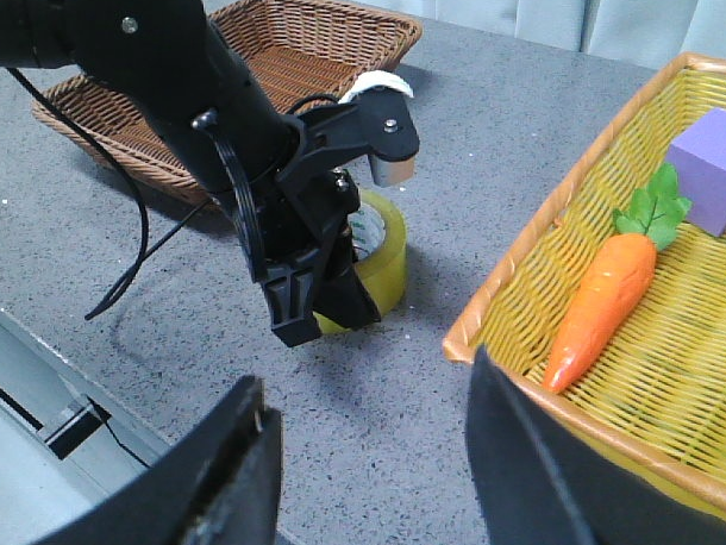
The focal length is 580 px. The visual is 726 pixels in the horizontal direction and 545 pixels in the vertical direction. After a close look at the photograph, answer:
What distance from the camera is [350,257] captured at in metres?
0.34

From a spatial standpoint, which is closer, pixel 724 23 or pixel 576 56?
pixel 724 23

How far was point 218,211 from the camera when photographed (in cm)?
51.8

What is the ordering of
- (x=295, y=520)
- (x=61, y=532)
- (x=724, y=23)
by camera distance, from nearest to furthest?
1. (x=61, y=532)
2. (x=295, y=520)
3. (x=724, y=23)

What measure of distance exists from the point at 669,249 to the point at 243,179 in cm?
33.1

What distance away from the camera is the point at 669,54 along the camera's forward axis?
0.65 metres

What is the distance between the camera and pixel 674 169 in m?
0.41

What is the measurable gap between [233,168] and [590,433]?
21.0cm

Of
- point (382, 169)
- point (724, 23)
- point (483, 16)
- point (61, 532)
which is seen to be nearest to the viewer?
point (61, 532)

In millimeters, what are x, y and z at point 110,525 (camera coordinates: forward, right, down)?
(67, -29, 28)

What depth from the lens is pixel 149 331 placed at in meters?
0.42

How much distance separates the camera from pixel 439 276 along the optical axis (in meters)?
0.45

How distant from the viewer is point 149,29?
22.8 cm

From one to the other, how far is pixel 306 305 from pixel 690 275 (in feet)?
0.95

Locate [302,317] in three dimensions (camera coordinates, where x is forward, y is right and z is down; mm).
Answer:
(298, -31, 23)

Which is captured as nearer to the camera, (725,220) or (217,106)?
(217,106)

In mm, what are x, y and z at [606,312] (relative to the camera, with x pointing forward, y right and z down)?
(370, 152, 25)

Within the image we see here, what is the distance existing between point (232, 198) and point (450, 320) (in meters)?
0.19

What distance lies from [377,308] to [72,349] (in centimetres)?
21.7

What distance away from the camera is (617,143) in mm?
454

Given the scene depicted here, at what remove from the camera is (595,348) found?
0.36m

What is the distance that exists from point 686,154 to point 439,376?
0.787 ft

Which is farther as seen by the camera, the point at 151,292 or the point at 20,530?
the point at 20,530
